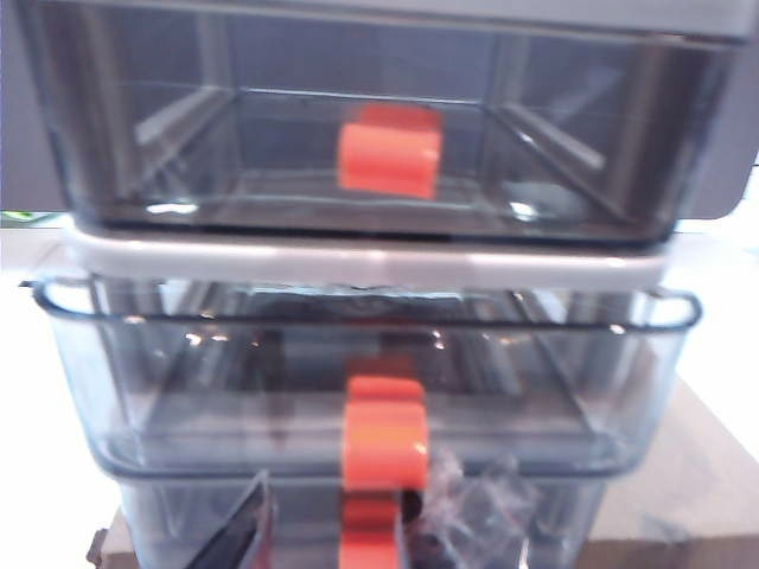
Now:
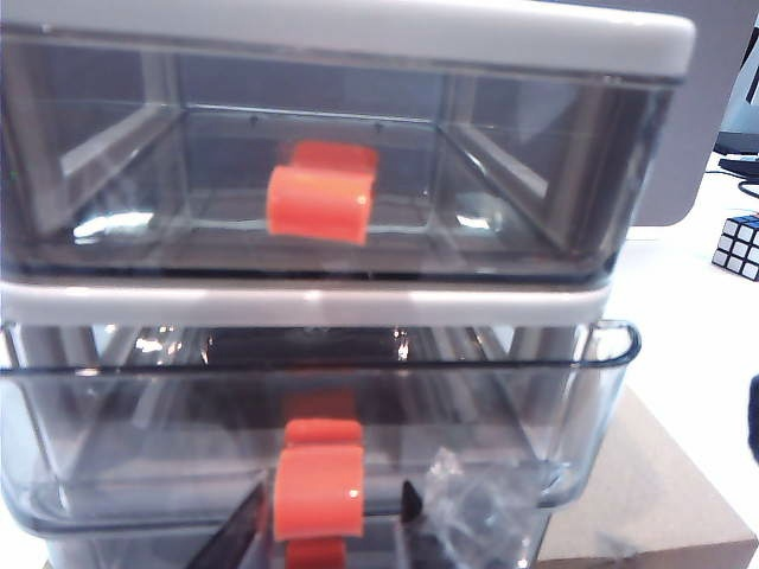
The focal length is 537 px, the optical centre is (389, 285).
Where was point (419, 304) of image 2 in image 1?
[477, 265]
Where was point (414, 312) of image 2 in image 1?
[473, 274]
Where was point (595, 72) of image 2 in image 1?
[657, 31]
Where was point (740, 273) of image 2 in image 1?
out of view
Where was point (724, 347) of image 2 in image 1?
out of view
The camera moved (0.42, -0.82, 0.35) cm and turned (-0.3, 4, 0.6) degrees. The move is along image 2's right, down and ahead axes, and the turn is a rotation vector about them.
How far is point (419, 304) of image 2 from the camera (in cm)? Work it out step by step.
In image 1: (477, 265)
Lens distortion: small
Without the rotation = (477, 265) rotated by (0.3, -4, -0.6) degrees = (439, 262)
Shift in y = 262 − 304 = -42 px
Pixels from centre = 262 − 285 = -23 px
Depth = (focal length × move down − pixels from centre × move ahead) / shift = (537 × (-0.82) − (-23) × 0.35) / (-42) = (-440.34 − (-8.05)) / (-42) = -432.29 / (-42) = 10.3 cm
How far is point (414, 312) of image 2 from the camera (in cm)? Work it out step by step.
In image 1: (473, 274)
Lens distortion: small
Without the rotation = (473, 274) rotated by (0.3, -4, -0.6) degrees = (435, 271)
Shift in y = 271 − 312 = -41 px
Pixels from centre = 271 − 285 = -14 px
Depth = (focal length × move down − pixels from centre × move ahead) / shift = (537 × (-0.82) − (-14) × 0.35) / (-41) = (-440.34 − (-4.9)) / (-41) = -435.44 / (-41) = 10.6 cm
